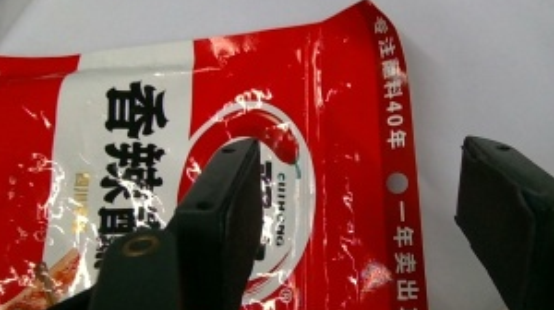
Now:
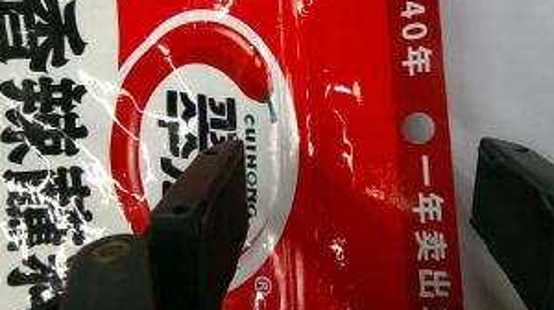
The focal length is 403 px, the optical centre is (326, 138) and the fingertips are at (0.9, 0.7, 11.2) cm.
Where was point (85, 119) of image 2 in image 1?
[162, 172]
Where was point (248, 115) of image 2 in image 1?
[280, 173]
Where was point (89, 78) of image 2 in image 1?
[167, 144]
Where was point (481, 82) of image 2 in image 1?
[441, 156]
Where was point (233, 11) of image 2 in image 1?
[274, 103]
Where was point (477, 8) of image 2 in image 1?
[438, 106]
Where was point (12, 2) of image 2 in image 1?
[122, 91]
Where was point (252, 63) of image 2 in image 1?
[285, 138]
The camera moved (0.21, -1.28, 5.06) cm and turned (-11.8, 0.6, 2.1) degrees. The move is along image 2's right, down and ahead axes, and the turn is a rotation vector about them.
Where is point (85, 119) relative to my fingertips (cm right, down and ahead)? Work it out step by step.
Same point in image 1: (162, 172)
Lens distortion: small
Without the rotation = (162, 172) rotated by (11.8, -0.6, -2.1) degrees = (156, 95)
Shift in x = 156 - 85 = 71 px
Pixels from centre = 156 - 326 = -170 px
Depth = (focal length * move right - pixels from centre * move ahead) / shift = (403 * 0.21 - (-170) * 5.06) / 71 = (84.63 - (-860.2)) / 71 = 944.83 / 71 = 13.3 cm
Right of the camera = (x - centre x) * depth / focal length = (85 - 326) * 13.3 / 403 = -8.0 cm
Down from the camera = (y - centre y) * depth / focal length = (119 - 138) * 13.3 / 403 = -0.6 cm
From the fingertips = (right, down, depth) - fingertips = (-8.0, -0.6, 13.3) - (0.9, 0.7, 11.2) = (-8.9, -1.3, 2.1) cm
Between the fingers? no
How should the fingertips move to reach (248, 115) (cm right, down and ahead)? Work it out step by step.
Same point in image 1: (280, 173)
Lens distortion: small
Without the rotation = (280, 173) rotated by (11.8, -0.6, -2.1) degrees = (275, 91)
Shift in x = 275 - 248 = 27 px
Pixels from centre = 275 - 326 = -51 px
Depth = (focal length * move right - pixels from centre * move ahead) / shift = (403 * 0.21 - (-51) * 5.06) / 27 = (84.63 - (-258.06)) / 27 = 342.69 / 27 = 12.7 cm
Right of the camera = (x - centre x) * depth / focal length = (248 - 326) * 12.7 / 403 = -2.5 cm
Down from the camera = (y - centre y) * depth / focal length = (115 - 138) * 12.7 / 403 = -0.7 cm
From the fingertips = (right, down, depth) - fingertips = (-2.5, -0.7, 12.7) - (0.9, 0.7, 11.2) = (-3.4, -1.4, 1.5) cm
Between the fingers? no
